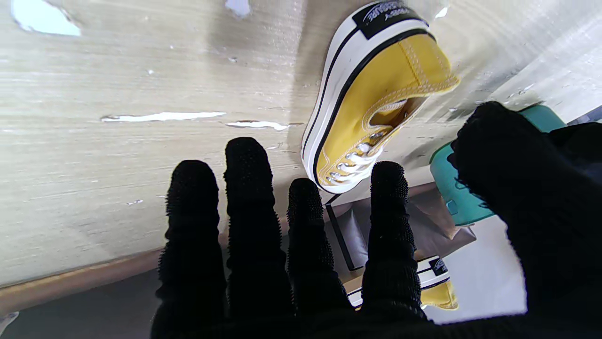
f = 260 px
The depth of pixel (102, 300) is 39 cm.
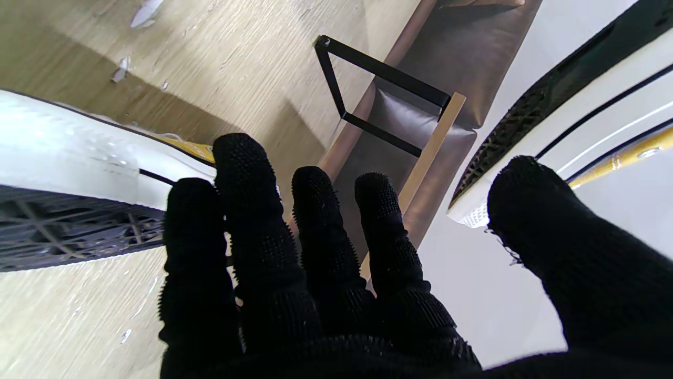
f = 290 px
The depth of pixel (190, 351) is 7 cm.
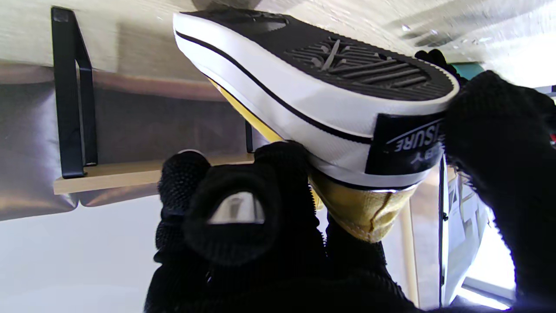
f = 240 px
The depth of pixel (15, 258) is 32 cm.
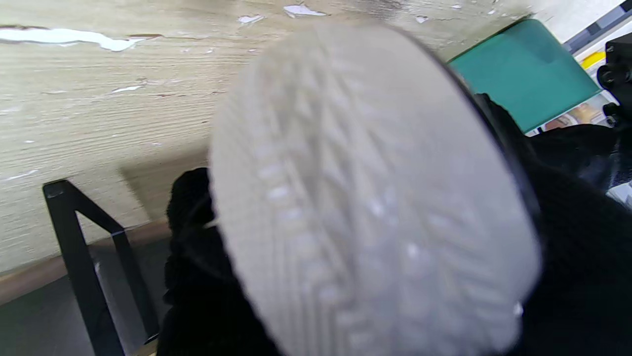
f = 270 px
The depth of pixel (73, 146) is 18 cm.
